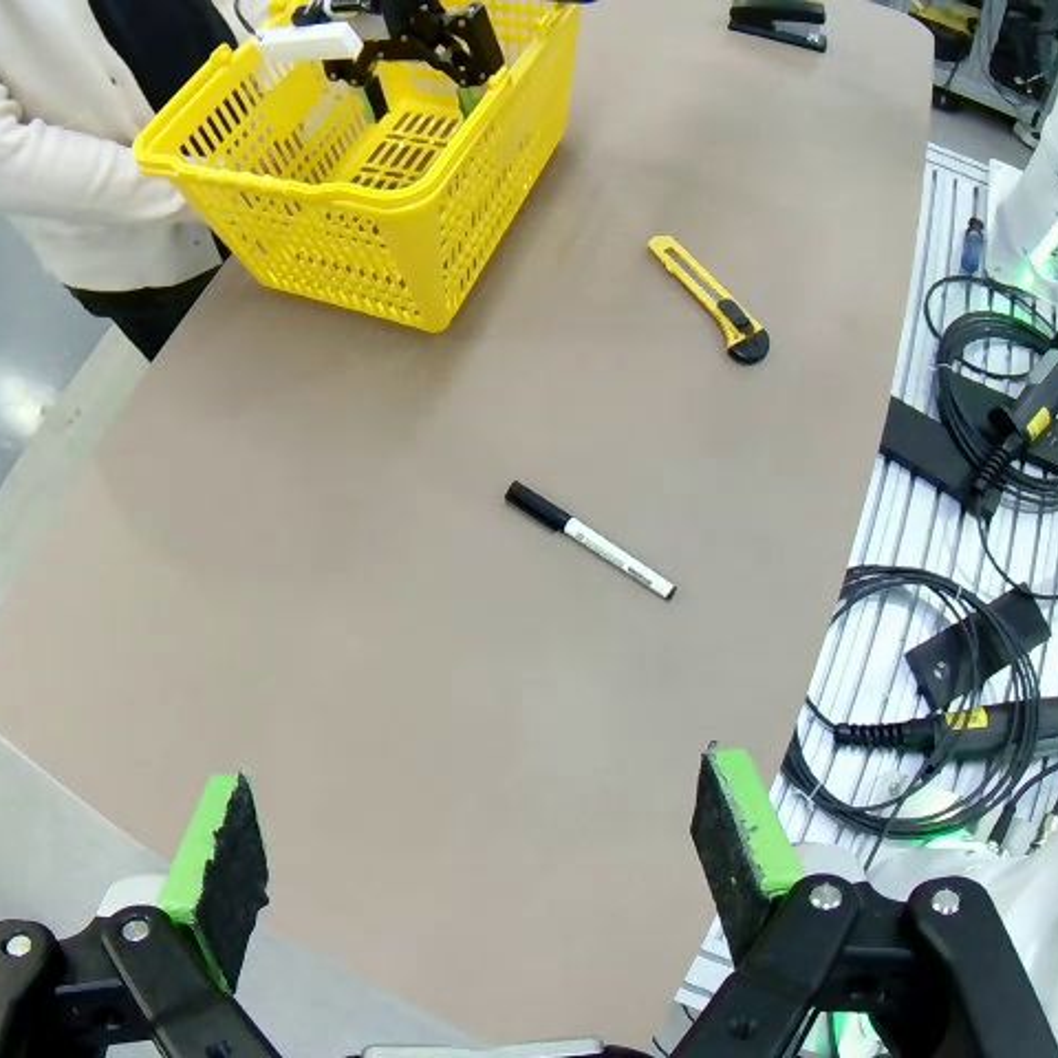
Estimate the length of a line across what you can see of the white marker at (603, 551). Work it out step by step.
True size ≈ 13.4 cm
Opposite edges: (510, 489), (670, 595)
Size in pixels = √((670 - 510)² + (595 - 489)²) = 192 px
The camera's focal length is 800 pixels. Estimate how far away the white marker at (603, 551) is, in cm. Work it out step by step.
Distance = focal length × true size / size in pixels = 800 × 13.4 / 192 = 55.8 cm
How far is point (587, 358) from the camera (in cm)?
60.6
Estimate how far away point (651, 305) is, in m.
0.618
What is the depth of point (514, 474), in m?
0.577
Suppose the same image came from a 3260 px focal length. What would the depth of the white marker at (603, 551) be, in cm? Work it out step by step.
Distance = focal length × true size / size in pixels = 3260 × 13.4 / 192 = 227.5 cm
